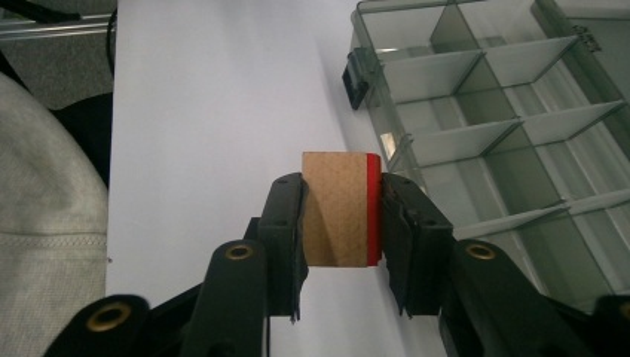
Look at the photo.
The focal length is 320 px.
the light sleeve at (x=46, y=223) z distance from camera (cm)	21.0
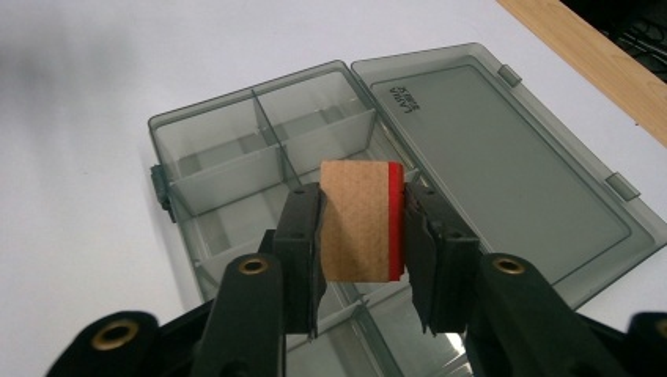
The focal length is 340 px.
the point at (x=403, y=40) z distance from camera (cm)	31.0
